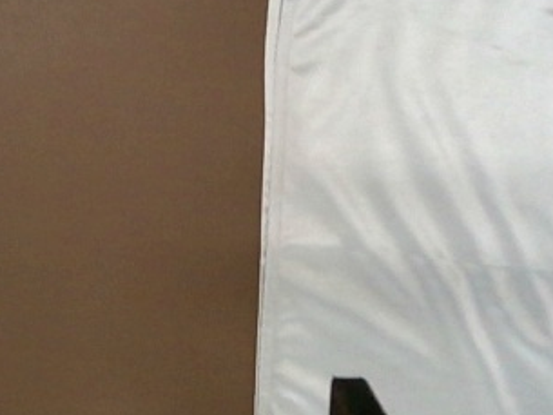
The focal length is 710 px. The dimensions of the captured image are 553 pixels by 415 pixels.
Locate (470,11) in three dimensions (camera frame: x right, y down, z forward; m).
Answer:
(0.164, -0.168, 0.617)

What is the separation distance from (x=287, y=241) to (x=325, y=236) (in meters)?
0.034

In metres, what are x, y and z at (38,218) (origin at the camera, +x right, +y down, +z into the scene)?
(-0.208, 0.010, 0.596)

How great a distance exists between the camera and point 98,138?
0.592 m

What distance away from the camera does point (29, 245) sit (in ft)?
1.966

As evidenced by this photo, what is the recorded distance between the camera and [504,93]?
63.5cm

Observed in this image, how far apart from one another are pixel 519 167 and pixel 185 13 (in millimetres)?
320

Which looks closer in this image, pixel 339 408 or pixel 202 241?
pixel 339 408

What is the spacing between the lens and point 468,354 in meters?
0.674

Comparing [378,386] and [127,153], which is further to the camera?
[378,386]

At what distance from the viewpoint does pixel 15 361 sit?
61.5 cm

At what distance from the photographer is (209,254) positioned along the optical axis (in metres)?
0.624

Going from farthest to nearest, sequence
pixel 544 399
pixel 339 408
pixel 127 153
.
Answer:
pixel 544 399 > pixel 127 153 > pixel 339 408

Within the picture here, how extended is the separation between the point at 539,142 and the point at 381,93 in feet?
0.477

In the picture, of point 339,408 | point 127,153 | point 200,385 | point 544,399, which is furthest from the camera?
point 544,399

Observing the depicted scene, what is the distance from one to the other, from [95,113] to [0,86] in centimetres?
8.5

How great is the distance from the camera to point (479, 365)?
2.221 ft

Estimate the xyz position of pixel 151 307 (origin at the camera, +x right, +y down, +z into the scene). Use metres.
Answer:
(-0.112, 0.088, 0.625)

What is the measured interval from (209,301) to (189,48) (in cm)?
22.4

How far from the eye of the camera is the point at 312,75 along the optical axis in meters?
0.608

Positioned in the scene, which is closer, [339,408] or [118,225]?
[339,408]

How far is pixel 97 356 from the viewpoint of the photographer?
0.625 m

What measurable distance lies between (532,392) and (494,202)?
17.9 cm
